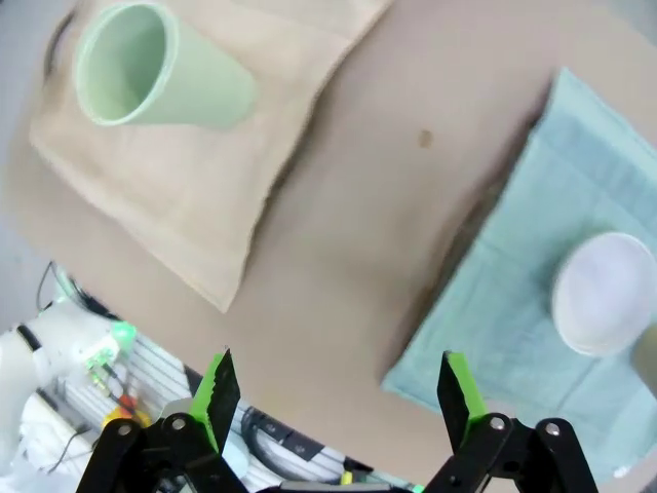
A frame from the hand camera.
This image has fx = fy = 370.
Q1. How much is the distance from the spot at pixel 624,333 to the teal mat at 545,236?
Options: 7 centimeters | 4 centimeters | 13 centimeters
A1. 13 centimeters

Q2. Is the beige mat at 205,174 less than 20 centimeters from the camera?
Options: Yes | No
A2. No

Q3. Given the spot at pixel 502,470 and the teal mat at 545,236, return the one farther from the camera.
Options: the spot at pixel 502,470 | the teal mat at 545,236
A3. the teal mat at 545,236

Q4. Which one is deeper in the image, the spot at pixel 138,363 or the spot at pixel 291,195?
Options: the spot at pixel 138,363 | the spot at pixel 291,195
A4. the spot at pixel 138,363

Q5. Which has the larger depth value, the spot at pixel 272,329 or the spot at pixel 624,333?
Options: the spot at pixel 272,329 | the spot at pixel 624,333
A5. the spot at pixel 272,329

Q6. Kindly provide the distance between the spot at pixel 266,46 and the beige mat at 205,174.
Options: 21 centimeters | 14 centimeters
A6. 14 centimeters

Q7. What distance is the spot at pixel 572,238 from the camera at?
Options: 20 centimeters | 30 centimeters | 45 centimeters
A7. 30 centimeters

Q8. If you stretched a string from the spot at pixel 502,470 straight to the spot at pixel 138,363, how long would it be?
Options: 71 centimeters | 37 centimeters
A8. 71 centimeters

